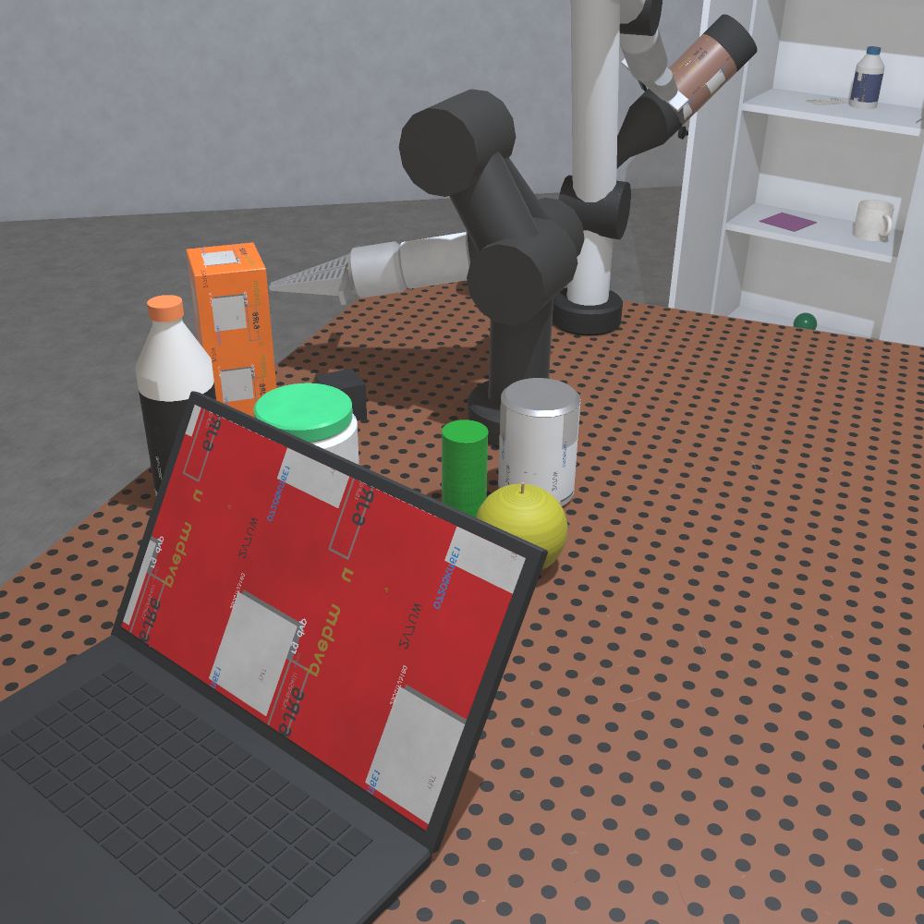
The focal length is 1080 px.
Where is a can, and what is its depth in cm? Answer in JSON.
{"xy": [540, 436], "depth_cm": 98.6}
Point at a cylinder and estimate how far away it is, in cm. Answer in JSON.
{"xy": [464, 465], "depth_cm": 99.2}
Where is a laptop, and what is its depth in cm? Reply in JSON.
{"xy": [262, 697], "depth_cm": 76.8}
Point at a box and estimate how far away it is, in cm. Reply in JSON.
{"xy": [234, 321], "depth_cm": 105.6}
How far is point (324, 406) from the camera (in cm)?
90.4
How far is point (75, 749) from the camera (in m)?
0.752
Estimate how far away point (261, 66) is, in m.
3.517
